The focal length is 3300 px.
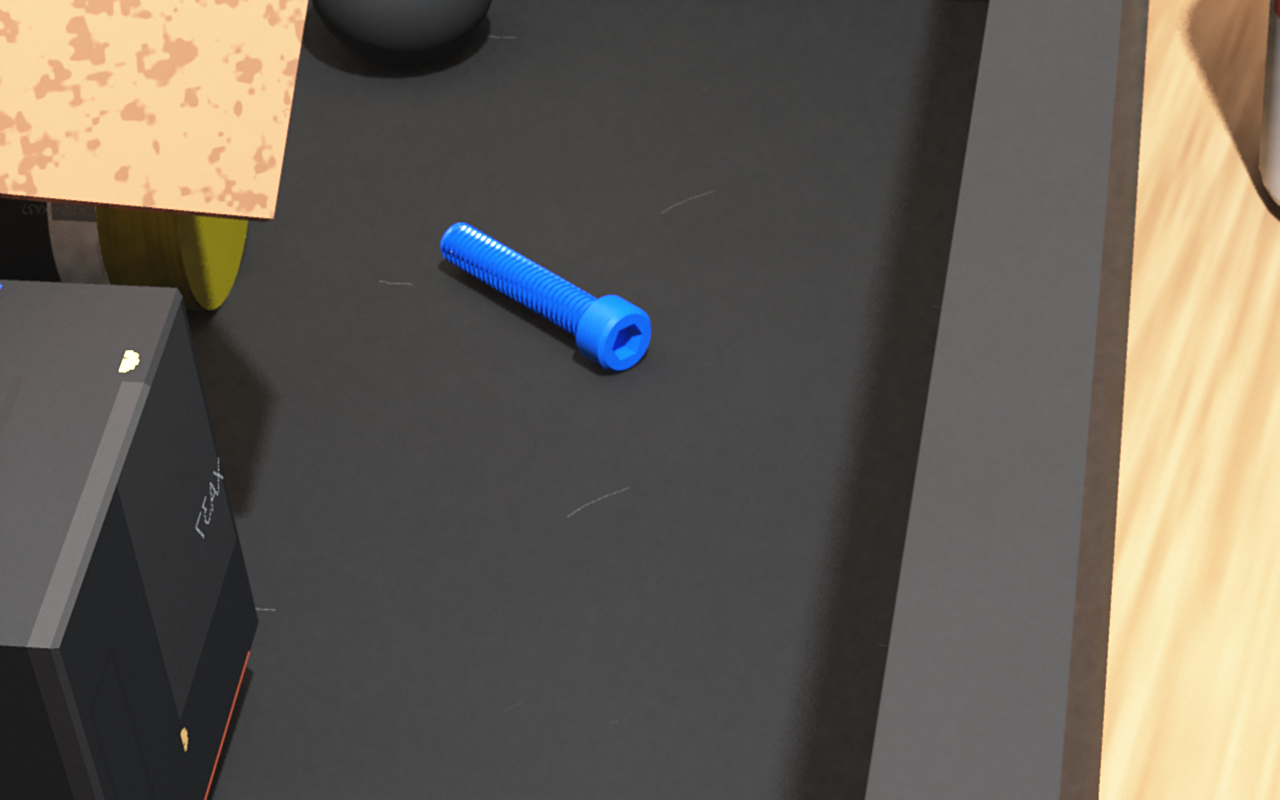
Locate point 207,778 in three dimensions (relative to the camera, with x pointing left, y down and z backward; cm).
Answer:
(6.3, 5.5, -48.0)

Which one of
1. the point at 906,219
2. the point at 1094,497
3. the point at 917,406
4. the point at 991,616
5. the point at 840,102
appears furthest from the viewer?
the point at 840,102

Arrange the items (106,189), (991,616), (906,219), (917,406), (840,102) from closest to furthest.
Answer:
(991,616)
(106,189)
(917,406)
(906,219)
(840,102)

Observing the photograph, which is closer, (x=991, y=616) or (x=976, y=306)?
(x=991, y=616)

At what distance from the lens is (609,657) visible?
20.35 inches

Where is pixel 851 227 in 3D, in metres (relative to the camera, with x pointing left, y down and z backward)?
(-0.040, -0.033, -0.629)

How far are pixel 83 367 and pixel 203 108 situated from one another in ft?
0.15

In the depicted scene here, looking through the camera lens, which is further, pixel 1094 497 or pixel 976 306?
pixel 1094 497

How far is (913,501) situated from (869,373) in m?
0.33

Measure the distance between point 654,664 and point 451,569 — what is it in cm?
4.3

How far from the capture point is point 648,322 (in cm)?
58.7

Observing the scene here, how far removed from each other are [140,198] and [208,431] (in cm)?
3.5

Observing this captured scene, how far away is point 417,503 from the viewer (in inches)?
21.87

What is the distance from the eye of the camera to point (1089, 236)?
288mm

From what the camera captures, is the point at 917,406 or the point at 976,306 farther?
the point at 917,406

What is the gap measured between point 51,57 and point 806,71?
0.840 ft

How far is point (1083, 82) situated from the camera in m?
0.31

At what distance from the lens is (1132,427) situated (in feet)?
1.88

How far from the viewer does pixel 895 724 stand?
0.23 metres

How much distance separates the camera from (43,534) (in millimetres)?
424

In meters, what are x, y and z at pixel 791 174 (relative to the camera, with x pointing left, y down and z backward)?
(-0.030, -0.044, -0.647)

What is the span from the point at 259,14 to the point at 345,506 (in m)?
0.11

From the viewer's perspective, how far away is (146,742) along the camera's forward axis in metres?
0.45
